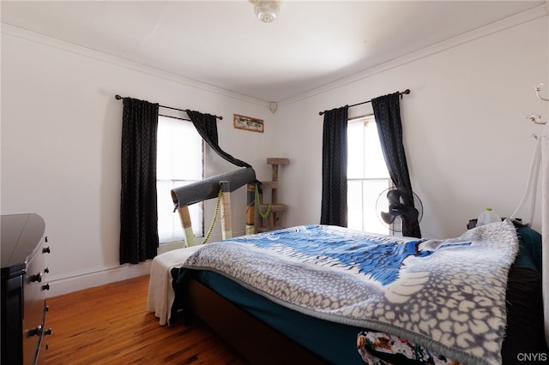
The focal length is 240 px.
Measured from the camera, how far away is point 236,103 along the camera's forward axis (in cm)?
391

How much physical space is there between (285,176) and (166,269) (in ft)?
8.88

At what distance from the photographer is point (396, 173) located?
2738mm

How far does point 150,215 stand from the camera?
9.62ft

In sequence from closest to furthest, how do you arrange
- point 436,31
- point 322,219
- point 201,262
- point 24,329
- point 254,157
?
point 24,329, point 201,262, point 436,31, point 322,219, point 254,157

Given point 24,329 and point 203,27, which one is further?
point 203,27

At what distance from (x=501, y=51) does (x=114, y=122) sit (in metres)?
4.04

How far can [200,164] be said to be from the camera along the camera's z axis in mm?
3502

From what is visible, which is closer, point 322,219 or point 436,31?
point 436,31

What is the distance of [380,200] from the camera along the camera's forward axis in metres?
2.64

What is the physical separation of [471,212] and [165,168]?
11.5 feet

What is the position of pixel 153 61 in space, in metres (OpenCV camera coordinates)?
(-1.47, -1.47, 2.89)

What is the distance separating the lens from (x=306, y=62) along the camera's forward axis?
2.91 metres

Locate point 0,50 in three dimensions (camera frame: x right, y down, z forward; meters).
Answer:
(-2.51, -1.21, 2.19)

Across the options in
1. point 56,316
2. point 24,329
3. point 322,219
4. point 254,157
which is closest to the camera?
point 24,329

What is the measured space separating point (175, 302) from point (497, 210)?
2924mm

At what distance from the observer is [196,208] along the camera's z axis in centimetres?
349

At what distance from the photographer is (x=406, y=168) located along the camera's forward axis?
2695mm

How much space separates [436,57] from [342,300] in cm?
284

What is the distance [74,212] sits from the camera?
8.33ft

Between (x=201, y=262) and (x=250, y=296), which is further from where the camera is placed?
(x=201, y=262)

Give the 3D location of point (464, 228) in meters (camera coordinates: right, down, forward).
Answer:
(1.91, 0.46, 2.40)

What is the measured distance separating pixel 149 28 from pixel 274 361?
2.85 metres
